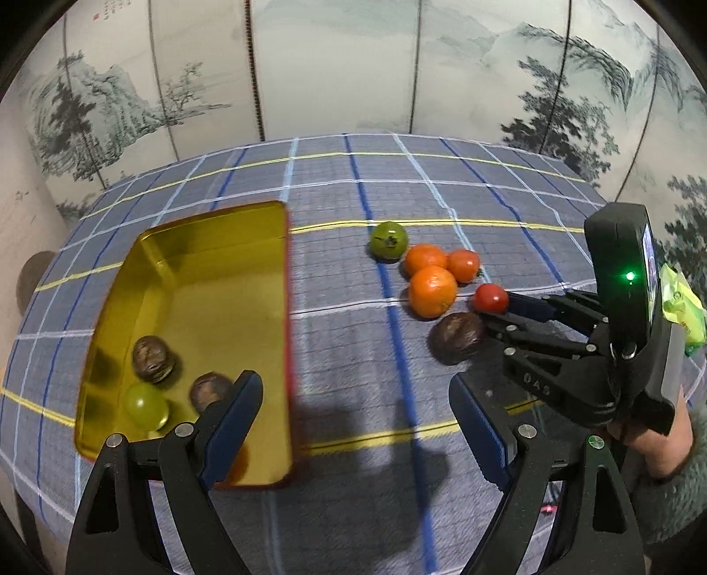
The distance from the camera to the green grape at (147, 405) is 0.136 metres.
Measured from the camera, the farther of pixel (518, 154) and pixel (510, 300) is pixel (518, 154).
Comparing pixel (360, 291) with pixel (205, 403), the object at greater depth is pixel (360, 291).
In camera coordinates, pixel (189, 256) has a depth of 0.262 metres.
In camera coordinates, pixel (566, 251) has a depth of 0.282 metres.
The real-world distance between the green grape at (147, 405) and pixel (582, 272) is approximately 0.468 metres.
Pixel (582, 272) has a depth from the camera of 0.259 metres.
